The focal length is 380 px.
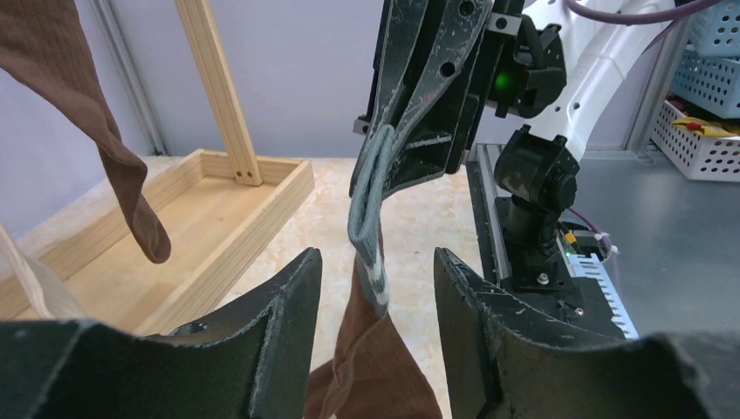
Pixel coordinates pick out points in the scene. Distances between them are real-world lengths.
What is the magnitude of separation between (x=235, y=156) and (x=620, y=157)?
0.709 m

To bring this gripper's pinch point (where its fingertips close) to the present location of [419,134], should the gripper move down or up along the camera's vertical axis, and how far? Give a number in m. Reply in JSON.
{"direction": "up", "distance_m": 0.061}

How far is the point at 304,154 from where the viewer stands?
2.789 ft

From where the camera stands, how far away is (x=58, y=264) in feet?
1.578

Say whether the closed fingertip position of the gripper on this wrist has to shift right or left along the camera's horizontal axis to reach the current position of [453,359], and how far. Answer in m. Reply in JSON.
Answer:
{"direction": "right", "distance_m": 0.022}

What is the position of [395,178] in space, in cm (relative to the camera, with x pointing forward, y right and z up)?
(20.1, 1.1, 1.6)

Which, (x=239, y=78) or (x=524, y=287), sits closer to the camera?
(x=524, y=287)

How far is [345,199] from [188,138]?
0.478 meters

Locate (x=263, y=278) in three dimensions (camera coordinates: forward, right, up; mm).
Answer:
(485, -145, -89)

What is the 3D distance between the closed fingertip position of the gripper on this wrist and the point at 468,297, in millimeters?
59

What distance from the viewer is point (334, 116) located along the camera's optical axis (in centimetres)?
79.3

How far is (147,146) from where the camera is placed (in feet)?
2.826

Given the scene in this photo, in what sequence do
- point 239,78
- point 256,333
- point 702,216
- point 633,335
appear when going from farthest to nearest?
point 239,78 → point 702,216 → point 633,335 → point 256,333

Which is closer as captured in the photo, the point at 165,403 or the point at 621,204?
the point at 165,403

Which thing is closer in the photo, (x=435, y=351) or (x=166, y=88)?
(x=435, y=351)

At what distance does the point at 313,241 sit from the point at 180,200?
27.3cm

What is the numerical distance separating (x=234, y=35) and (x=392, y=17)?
2.139 feet

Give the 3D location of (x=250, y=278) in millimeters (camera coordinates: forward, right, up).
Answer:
(488, -162, -89)

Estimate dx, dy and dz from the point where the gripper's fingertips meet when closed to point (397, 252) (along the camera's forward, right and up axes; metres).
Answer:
(0.368, 0.029, -0.040)

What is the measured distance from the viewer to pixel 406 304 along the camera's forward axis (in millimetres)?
440

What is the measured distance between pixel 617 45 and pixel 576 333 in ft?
1.425

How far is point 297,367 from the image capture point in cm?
10.5

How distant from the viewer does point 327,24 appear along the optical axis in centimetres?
69.5

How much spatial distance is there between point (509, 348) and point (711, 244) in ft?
1.985

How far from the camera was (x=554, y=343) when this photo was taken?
2.43 inches

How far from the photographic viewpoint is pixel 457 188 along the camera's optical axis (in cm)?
64.8

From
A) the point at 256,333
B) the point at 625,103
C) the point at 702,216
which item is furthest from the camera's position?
the point at 625,103
